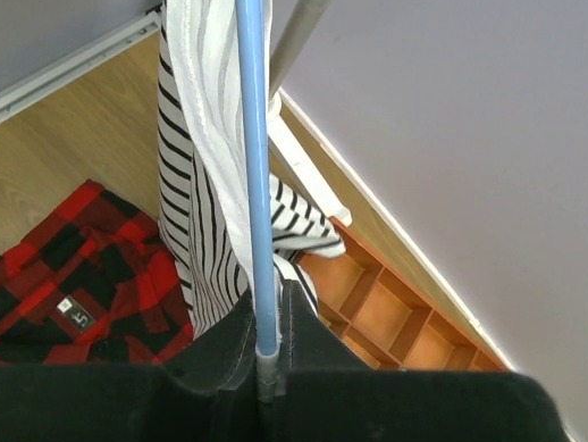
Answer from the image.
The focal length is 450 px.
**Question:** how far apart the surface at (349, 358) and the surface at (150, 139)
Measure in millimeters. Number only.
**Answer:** 478

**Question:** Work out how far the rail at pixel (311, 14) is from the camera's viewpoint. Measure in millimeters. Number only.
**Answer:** 375

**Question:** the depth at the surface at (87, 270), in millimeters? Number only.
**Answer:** 435

